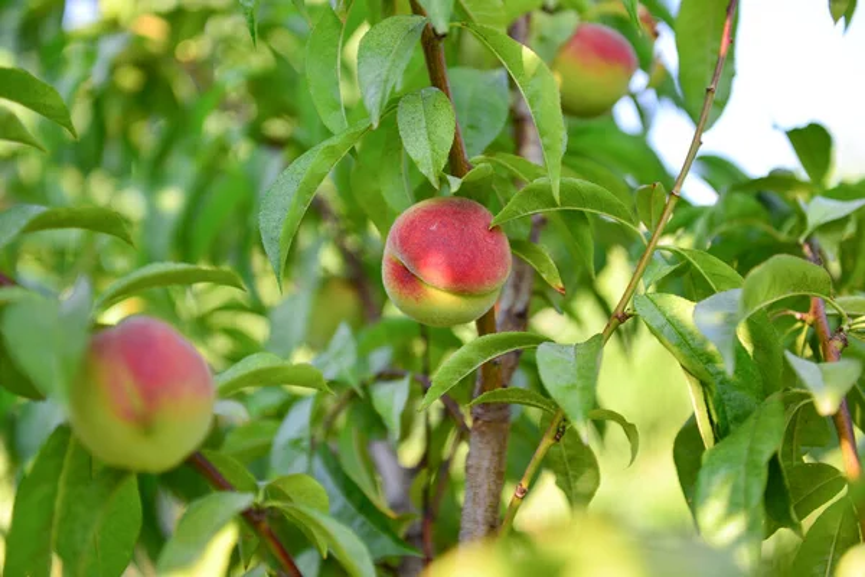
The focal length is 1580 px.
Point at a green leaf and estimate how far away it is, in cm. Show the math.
Pixel: (532, 94)
Endpoints: (492, 28), (557, 202)
Span in pixels = √((557 − 492)² + (202 − 28)²) = 186 px
Physical span ≈ 8.9 cm
Depth = focal length × physical span ÷ span in pixels = 1580 × 8.9 ÷ 186 = 75.6 cm
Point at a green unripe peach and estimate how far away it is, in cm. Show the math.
Pixel: (142, 397)
Endpoints: (139, 470), (144, 316)
Span in pixels = √((144 − 139)² + (470 − 316)²) = 154 px
Physical span ≈ 6.4 cm
Depth = focal length × physical span ÷ span in pixels = 1580 × 6.4 ÷ 154 = 65.7 cm
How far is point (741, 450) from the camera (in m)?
0.695
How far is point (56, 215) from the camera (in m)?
0.747
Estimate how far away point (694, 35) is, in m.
0.895
